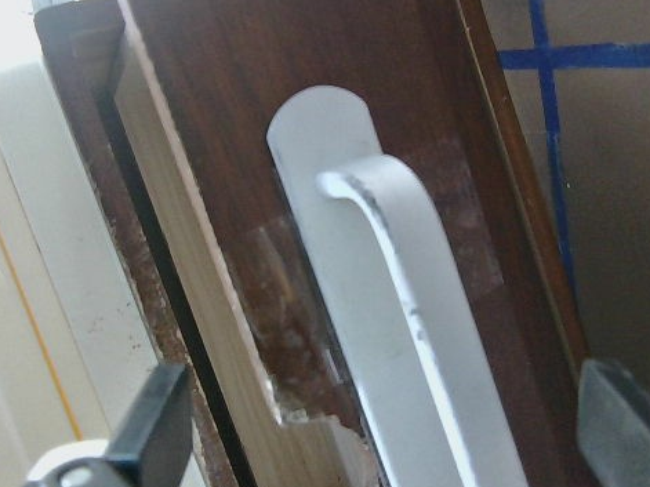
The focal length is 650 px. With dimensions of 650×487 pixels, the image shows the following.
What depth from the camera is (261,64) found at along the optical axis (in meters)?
0.162

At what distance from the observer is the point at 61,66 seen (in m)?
0.258

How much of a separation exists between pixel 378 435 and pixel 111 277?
0.477 feet

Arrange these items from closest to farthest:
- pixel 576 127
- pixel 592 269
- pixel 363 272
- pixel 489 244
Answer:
pixel 363 272, pixel 489 244, pixel 576 127, pixel 592 269

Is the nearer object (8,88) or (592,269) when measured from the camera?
(8,88)

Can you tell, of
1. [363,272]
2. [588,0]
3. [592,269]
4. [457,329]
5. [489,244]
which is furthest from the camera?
[592,269]

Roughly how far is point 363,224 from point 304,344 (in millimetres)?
35

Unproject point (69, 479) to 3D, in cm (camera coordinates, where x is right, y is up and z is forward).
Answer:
(-3.8, -3.5, 9.8)

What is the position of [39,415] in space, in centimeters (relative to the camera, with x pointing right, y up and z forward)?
(-11.4, -6.9, 26.4)

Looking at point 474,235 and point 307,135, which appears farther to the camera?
point 474,235

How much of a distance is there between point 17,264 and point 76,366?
0.155 ft

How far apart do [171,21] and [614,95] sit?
0.630ft

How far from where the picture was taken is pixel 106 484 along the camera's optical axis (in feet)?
0.321

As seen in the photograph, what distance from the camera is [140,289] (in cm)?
26.8

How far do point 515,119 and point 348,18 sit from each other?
17.7 centimetres

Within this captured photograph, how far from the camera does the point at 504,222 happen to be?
32.3 cm

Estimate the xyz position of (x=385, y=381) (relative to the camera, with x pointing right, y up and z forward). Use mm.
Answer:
(16, -36, 172)

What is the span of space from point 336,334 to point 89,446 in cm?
7.0

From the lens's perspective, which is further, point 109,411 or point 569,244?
point 569,244

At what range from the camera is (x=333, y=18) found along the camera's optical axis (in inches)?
6.60

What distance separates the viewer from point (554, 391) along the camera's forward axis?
0.334 metres

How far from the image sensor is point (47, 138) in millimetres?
260

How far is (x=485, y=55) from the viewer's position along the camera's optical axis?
0.315 meters
